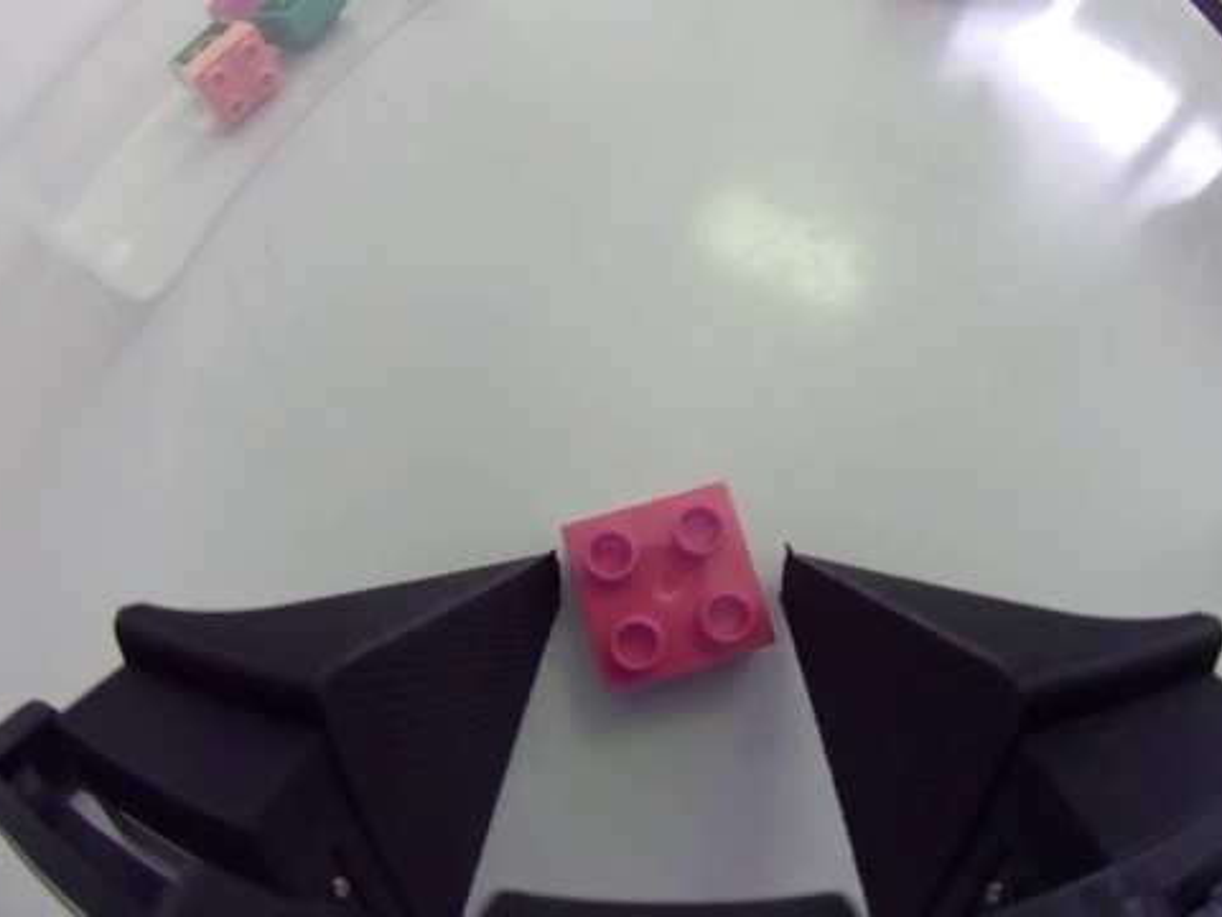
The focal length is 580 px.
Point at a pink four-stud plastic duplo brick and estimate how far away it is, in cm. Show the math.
Position in the image: (668, 584)
Edges: (643, 505), (692, 671)
Apparent size = √((692 − 643)² + (671 − 505)²) = 173 px
Actual size ≈ 3.2 cm
Depth = focal length × actual size / apparent size = 580 × 3.2 / 173 = 10.7 cm
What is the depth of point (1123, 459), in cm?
13.1
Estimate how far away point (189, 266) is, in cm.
13.8
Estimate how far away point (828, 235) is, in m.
0.148
